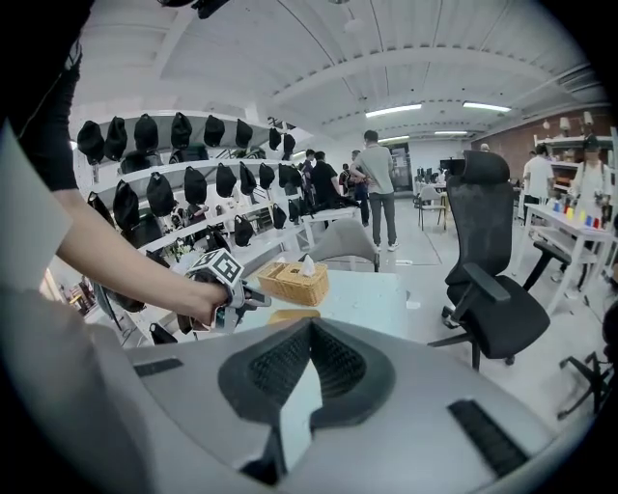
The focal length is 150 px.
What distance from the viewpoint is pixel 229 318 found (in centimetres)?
25.6

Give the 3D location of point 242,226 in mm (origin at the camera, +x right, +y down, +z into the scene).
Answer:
(-550, -169, 1092)

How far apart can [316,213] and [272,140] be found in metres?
0.978

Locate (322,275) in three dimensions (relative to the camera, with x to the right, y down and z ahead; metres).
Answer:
(0.036, 0.102, 0.521)

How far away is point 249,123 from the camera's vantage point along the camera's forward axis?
44.29 inches

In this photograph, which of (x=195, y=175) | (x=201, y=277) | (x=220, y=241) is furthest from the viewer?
(x=220, y=241)

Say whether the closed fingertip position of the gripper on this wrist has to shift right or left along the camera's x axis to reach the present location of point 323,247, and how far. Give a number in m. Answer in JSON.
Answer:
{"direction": "right", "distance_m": 0.089}

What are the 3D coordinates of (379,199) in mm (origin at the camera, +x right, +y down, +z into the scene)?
(966, -687, 1914)

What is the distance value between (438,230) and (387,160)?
177.8cm

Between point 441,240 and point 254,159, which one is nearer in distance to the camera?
point 254,159

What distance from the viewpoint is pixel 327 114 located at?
9.761 feet

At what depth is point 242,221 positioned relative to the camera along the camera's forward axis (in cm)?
110.1

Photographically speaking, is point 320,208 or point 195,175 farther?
point 320,208

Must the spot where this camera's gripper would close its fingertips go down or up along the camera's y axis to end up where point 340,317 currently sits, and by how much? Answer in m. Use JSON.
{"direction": "down", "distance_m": 0.168}

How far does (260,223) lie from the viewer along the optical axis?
411.3 centimetres

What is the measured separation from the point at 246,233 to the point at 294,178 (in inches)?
38.36

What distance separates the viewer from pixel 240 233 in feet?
3.602

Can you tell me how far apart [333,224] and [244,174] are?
86.1 centimetres

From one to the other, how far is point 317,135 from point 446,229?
4.170 metres

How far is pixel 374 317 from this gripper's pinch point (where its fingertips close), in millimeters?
370

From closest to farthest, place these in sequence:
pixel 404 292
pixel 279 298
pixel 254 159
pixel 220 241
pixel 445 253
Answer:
pixel 404 292 → pixel 279 298 → pixel 220 241 → pixel 254 159 → pixel 445 253

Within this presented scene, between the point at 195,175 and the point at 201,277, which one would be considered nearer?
the point at 201,277

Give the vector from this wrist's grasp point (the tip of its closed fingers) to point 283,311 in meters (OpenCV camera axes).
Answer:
(-0.089, 0.161, 0.355)

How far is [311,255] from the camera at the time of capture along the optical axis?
3.494 ft

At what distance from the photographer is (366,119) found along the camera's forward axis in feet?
10.675

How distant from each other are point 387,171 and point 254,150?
1.684 meters

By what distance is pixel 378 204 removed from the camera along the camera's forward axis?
6.455ft
